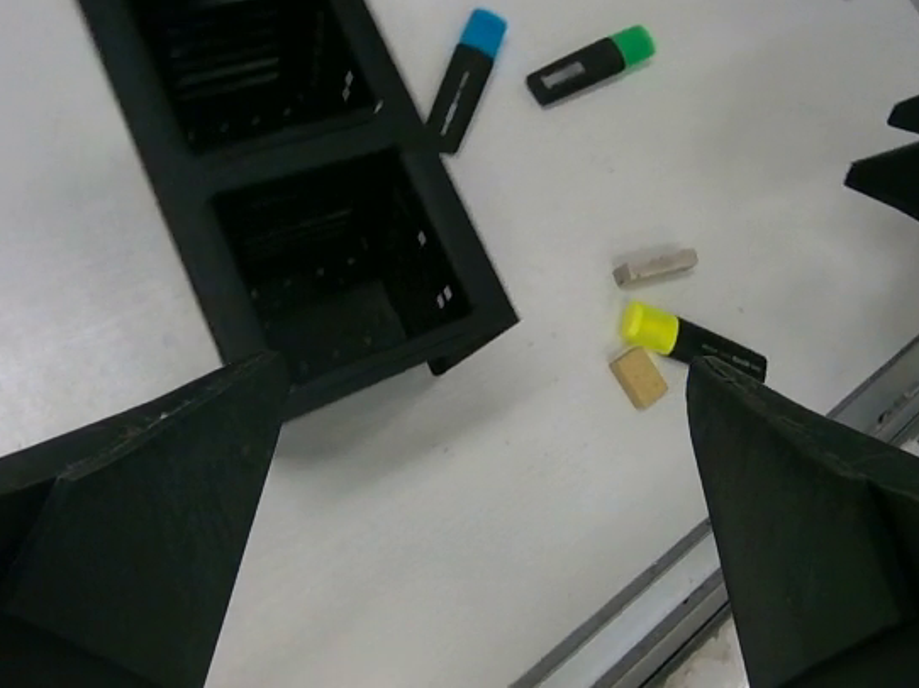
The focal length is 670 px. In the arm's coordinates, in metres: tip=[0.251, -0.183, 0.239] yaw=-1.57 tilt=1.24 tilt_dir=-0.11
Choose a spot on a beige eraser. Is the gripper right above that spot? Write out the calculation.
Beige eraser: at (636, 373)
Where the gripper would land: (360, 456)
Offset right in the picture ≈ 0.160 m
Offset up in the picture ≈ 0.054 m
Picture right, in the arm's axes = (cos(yaw), sin(yaw)) = (cos(-1.57), sin(-1.57)) = (0.001, -1.000)
Picture up, in the arm's axes = (-sin(yaw), cos(yaw)) = (1.000, 0.001)
Move = offset right × picture right + offset up × picture up = 0.160 × (0.001, -1.000) + 0.054 × (1.000, 0.001) = (0.054, -0.160) m
Target = tip + move = (0.251, -0.183) + (0.054, -0.160) = (0.305, -0.343) m
Distance to move = √(0.054² + (-0.160)²) = 0.169 m
Lined up (within 0.02 m)? 0.169 ≥ 0.02, so no
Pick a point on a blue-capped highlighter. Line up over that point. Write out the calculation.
Blue-capped highlighter: at (482, 39)
Where the gripper would land: (360, 456)
Offset right in the picture ≈ 0.053 m
Offset up in the picture ≈ 0.263 m
Picture right, in the arm's axes = (cos(yaw), sin(yaw)) = (cos(-1.57), sin(-1.57)) = (0.001, -1.000)
Picture up, in the arm's axes = (-sin(yaw), cos(yaw)) = (1.000, 0.001)
Move = offset right × picture right + offset up × picture up = 0.053 × (0.001, -1.000) + 0.263 × (1.000, 0.001) = (0.263, -0.053) m
Target = tip + move = (0.251, -0.183) + (0.263, -0.053) = (0.514, -0.236) m
Distance to move = √(0.263² + (-0.053)²) = 0.268 m
Lined up before the move (within 0.02 m)? 0.268 ≥ 0.02, so no
